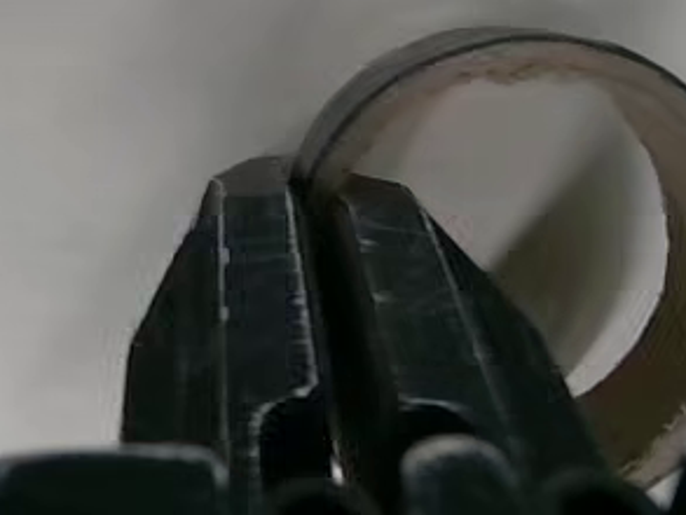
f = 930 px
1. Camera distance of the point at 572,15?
11.3 centimetres
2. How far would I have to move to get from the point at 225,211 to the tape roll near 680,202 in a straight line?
5.8 centimetres
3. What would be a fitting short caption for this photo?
Gripper pinching a ring's rim
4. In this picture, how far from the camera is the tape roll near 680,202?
12.2 centimetres
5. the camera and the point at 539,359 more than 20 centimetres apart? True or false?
False
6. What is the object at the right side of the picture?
It is a ring that looks like a roll of tape, with a dark outer edge and a brownish inside.
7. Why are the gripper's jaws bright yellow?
They aren't; they're black.
